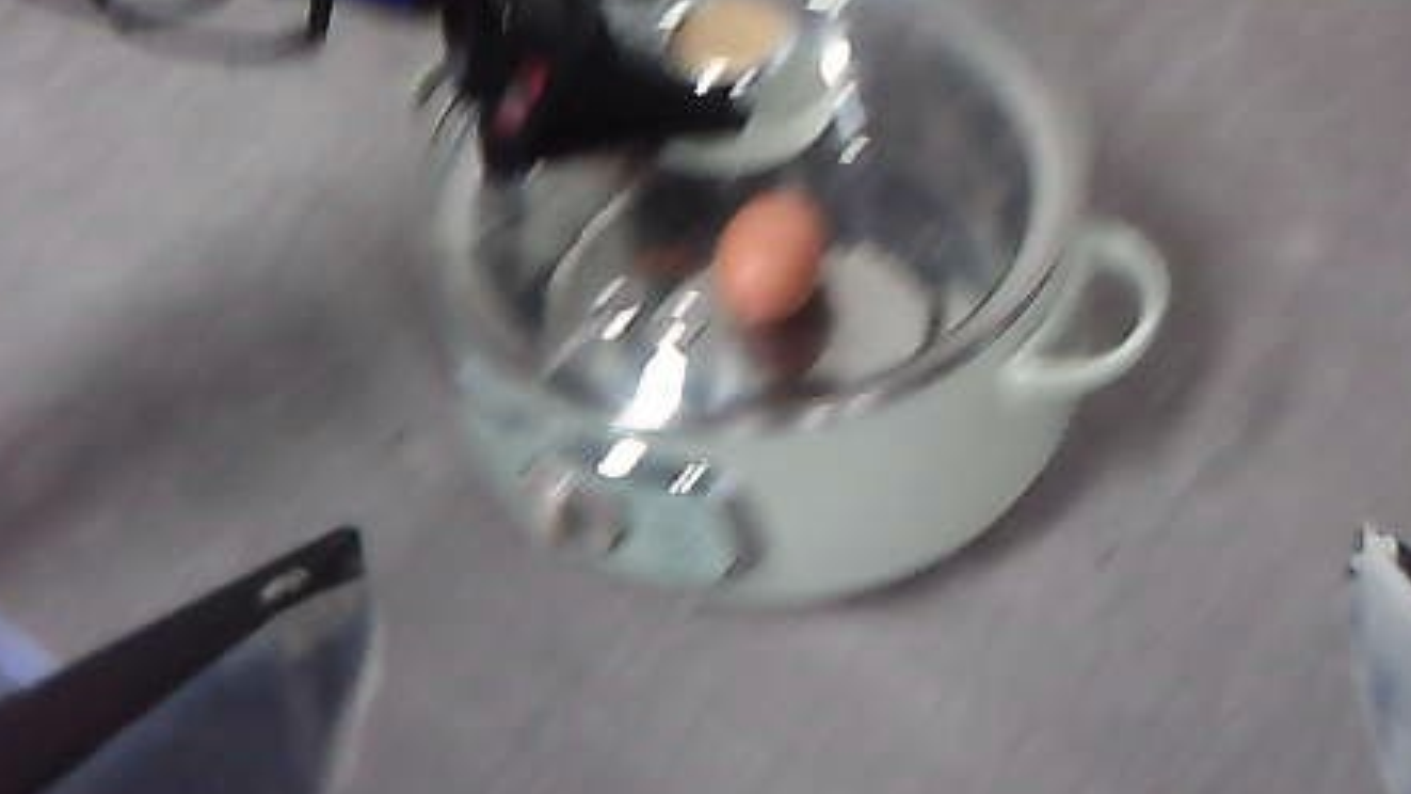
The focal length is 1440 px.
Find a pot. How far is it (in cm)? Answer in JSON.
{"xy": [791, 465], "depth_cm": 45.7}
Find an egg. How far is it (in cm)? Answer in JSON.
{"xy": [769, 244], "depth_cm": 55.1}
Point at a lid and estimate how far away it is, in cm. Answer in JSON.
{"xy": [878, 81], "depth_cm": 58.4}
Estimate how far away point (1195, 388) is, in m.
0.602
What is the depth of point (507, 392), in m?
0.468
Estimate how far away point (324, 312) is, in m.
0.661
